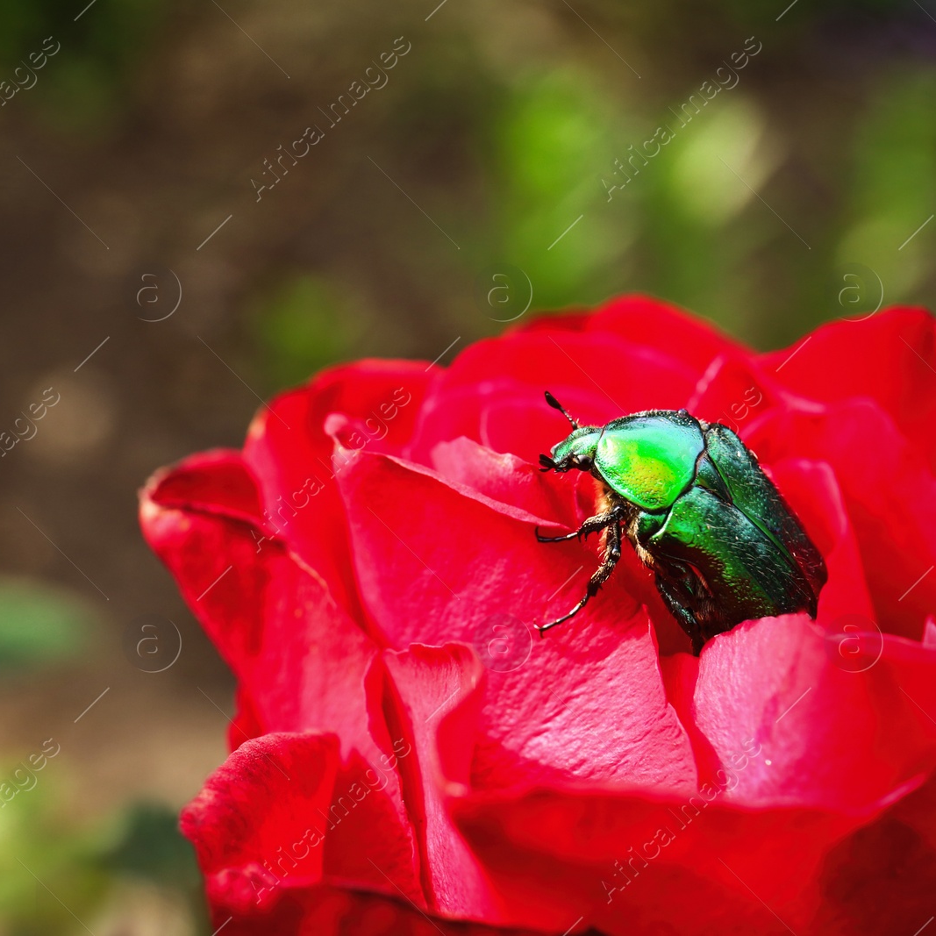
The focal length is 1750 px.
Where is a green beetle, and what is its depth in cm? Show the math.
Location: (691, 521)
Endpoints: (545, 395), (815, 613)
Span in pixels = √((815 − 545)² + (613 − 395)²) = 347 px
Physical span ≈ 1.9 cm
Distance = focal length × physical span ÷ span in pixels = 1750 × 1.9 ÷ 347 = 9.6 cm
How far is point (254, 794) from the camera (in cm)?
8.9
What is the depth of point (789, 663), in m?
0.08
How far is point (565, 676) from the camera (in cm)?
9.0
